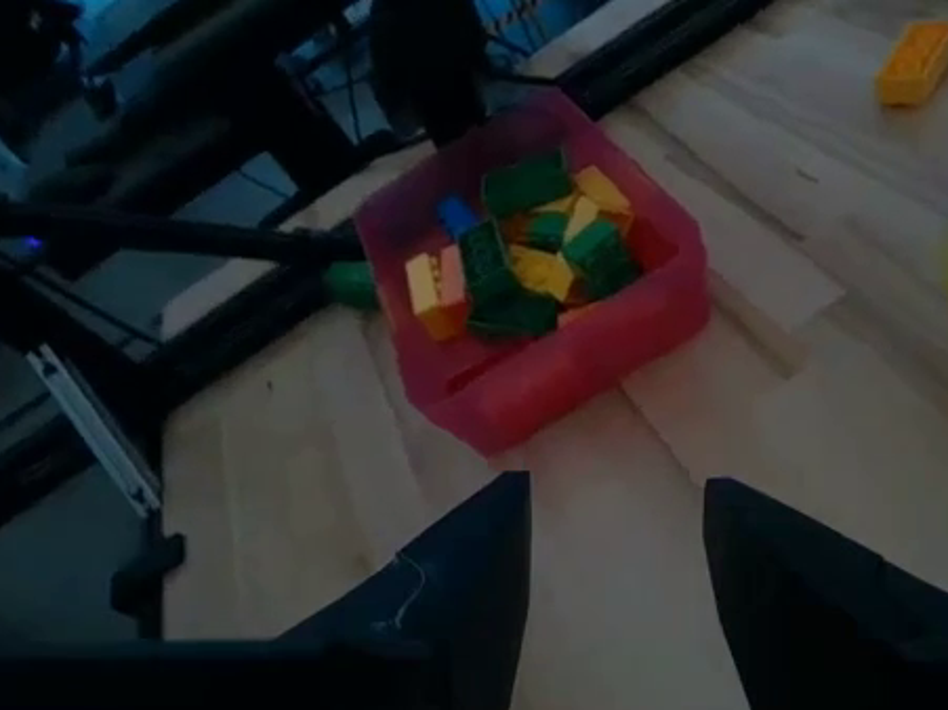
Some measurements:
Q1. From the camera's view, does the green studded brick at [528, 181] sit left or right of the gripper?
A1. left

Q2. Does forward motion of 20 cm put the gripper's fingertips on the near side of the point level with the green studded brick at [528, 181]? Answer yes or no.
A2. yes

